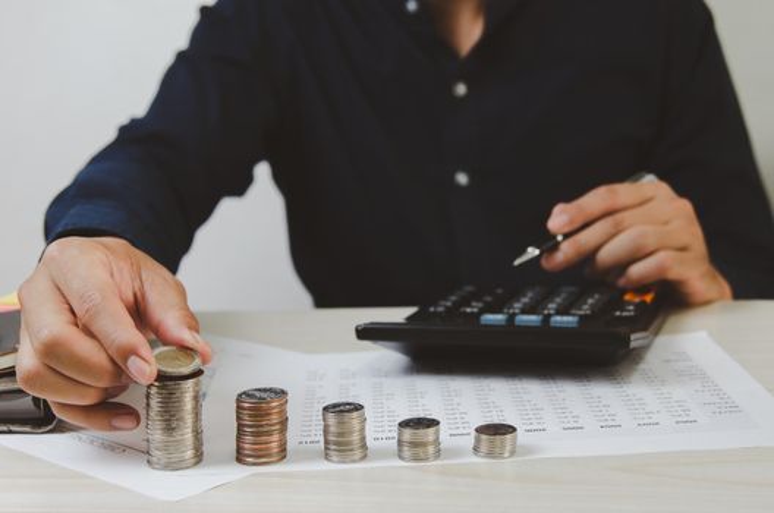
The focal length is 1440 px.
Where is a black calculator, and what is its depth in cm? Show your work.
Pixel: (528, 324)
Edges: (358, 333), (663, 315)
Span in the image = √((663 − 358)² + (333 − 315)²) = 306 px
Real span ≈ 16.6 cm
Depth = focal length × real span ÷ span in the image = 1440 × 16.6 ÷ 306 = 78.1 cm
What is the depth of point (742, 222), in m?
1.12
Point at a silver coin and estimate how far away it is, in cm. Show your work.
Pixel: (176, 361)
Edges: (154, 358), (201, 364)
Span in the image = √((201 − 154)² + (364 − 358)²) = 47 px
Real span ≈ 2.2 cm
Depth = focal length × real span ÷ span in the image = 1440 × 2.2 ÷ 47 = 67.4 cm
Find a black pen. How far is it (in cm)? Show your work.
Pixel: (563, 236)
Edges: (513, 266), (651, 173)
Span in the image = √((651 − 513)² + (266 − 173)²) = 166 px
Real span ≈ 10.4 cm
Depth = focal length × real span ÷ span in the image = 1440 × 10.4 ÷ 166 = 90.2 cm
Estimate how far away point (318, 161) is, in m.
1.19
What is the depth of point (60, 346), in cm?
67.2
